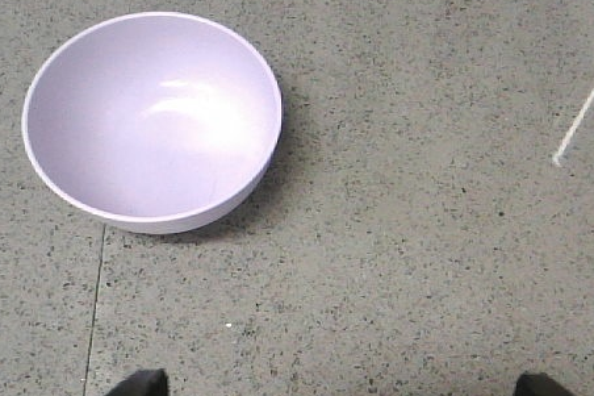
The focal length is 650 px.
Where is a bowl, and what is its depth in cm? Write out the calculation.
Position in the image: (151, 116)
Endpoints: (44, 63), (263, 173)
Apparent size = √((263 - 44)² + (173 - 63)²) = 245 px
Actual size ≈ 13.5 cm
Distance from the camera = focal length · actual size / apparent size = 650 · 13.5 / 245 = 35.8 cm
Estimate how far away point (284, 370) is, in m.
0.35
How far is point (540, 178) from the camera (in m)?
0.41
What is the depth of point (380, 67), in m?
0.44
